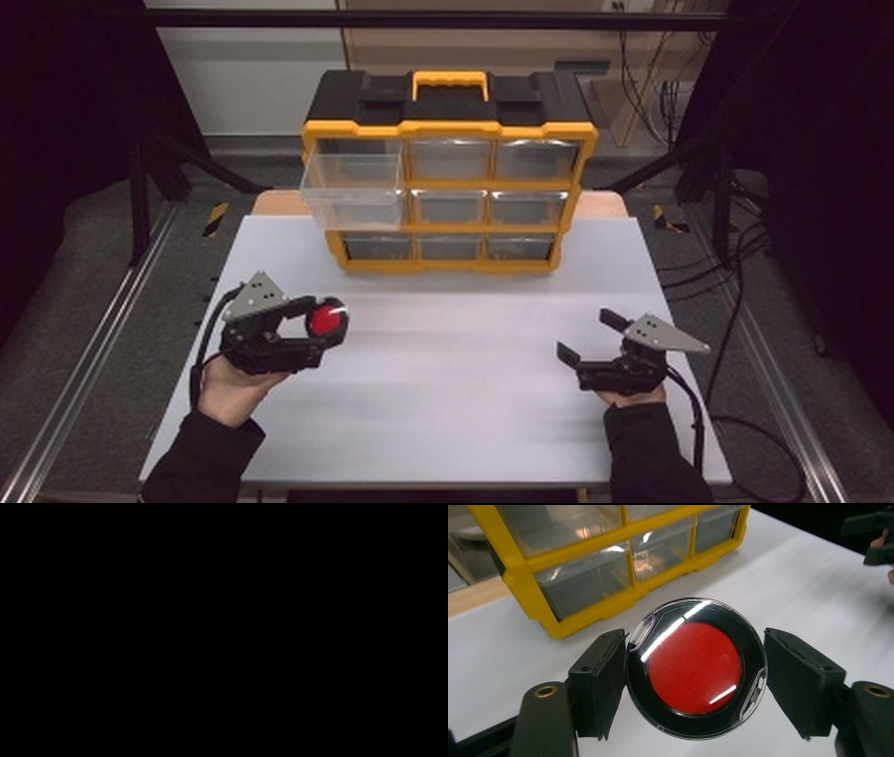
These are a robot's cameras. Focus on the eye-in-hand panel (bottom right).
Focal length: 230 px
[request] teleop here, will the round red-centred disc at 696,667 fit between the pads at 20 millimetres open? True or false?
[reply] false
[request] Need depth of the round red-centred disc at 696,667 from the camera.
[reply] about 8.4 centimetres
